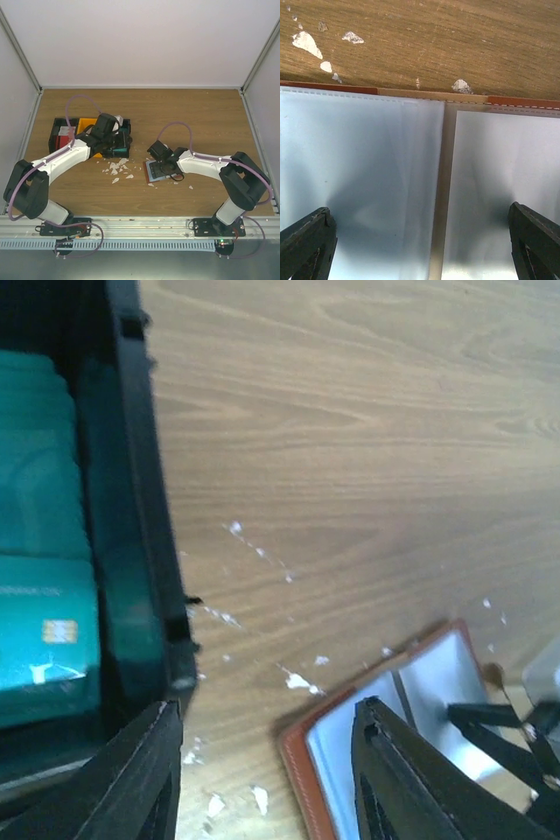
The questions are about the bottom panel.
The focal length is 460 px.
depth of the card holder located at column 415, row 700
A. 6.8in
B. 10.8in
B
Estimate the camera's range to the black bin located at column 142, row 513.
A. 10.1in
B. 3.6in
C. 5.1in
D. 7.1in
C
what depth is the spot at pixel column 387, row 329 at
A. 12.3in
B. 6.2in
A
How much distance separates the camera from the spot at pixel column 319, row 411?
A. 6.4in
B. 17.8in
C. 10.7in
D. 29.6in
C
